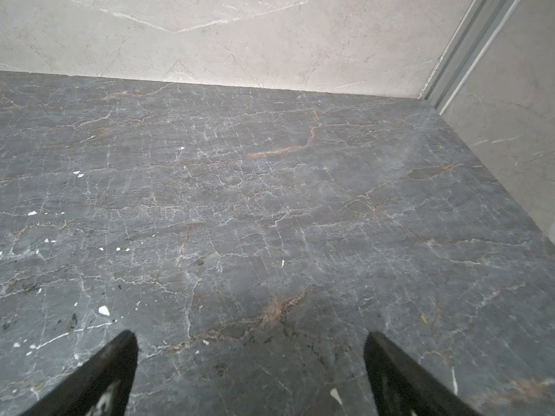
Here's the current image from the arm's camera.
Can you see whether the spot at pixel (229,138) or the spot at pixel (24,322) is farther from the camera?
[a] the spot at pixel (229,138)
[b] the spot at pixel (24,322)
a

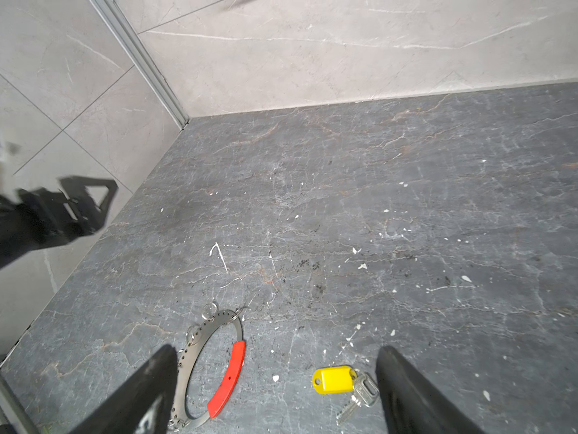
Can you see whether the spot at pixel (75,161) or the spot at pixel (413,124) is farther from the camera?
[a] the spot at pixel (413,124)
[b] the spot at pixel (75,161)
b

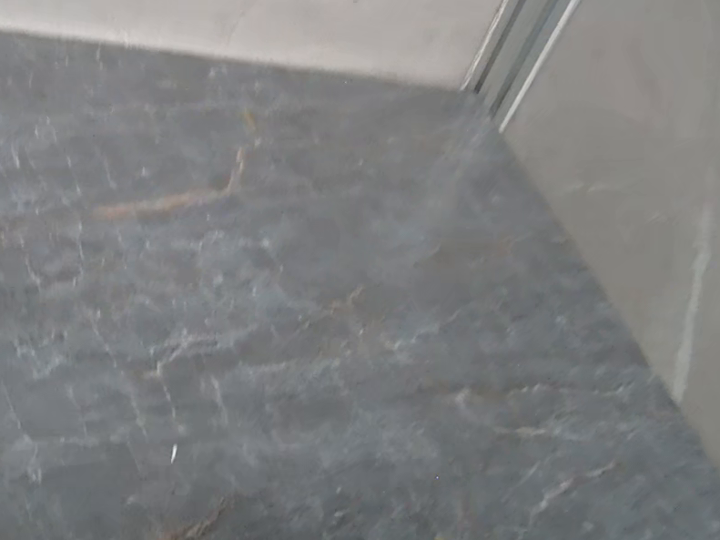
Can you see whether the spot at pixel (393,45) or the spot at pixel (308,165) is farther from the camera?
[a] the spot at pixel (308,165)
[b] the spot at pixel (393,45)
b

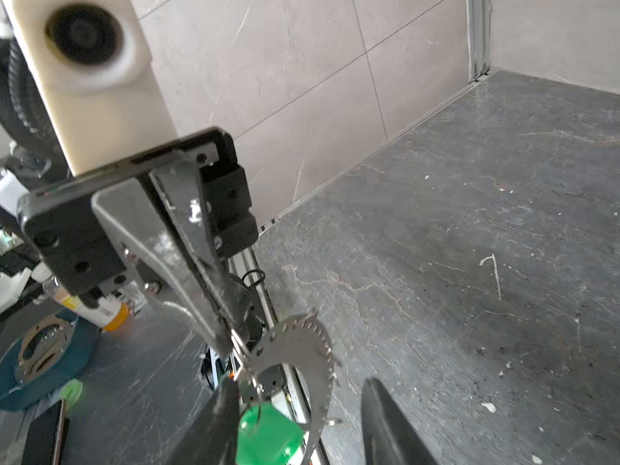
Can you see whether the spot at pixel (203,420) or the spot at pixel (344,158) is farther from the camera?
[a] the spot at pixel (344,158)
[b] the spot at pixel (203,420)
a

